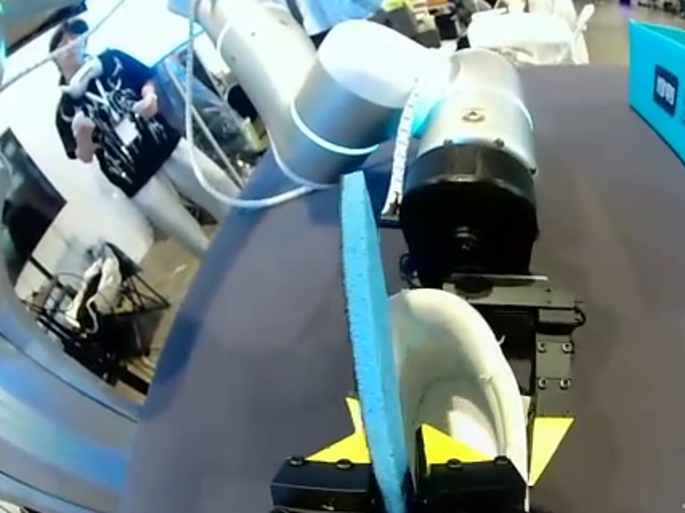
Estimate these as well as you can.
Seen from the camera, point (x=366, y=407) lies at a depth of 77 mm.
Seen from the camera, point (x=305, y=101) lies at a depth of 280 mm.
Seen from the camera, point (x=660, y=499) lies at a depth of 85 mm.
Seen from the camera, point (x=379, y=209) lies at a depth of 362 mm.
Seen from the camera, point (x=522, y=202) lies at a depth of 134 mm.
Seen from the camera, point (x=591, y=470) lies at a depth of 123 mm.
